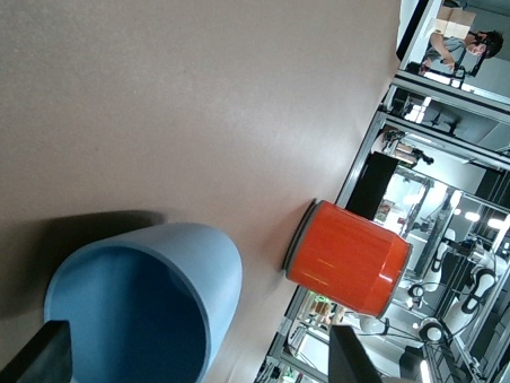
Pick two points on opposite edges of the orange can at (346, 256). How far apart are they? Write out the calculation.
Real size ≈ 16.9 cm
Edge pixels: (328, 297), (365, 218)
Apparent size = √((365 − 328)² + (297 − 218)²) = 87 px
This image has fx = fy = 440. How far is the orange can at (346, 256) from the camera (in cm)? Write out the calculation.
Depth = focal length × real size ÷ apparent size = 440 × 16.9 ÷ 87 = 85.5 cm
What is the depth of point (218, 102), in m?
0.279
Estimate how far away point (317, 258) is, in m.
0.829
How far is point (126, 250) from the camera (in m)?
0.234
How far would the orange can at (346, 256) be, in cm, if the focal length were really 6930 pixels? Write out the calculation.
Depth = focal length × real size ÷ apparent size = 6930 × 16.9 ÷ 87 = 1346.2 cm
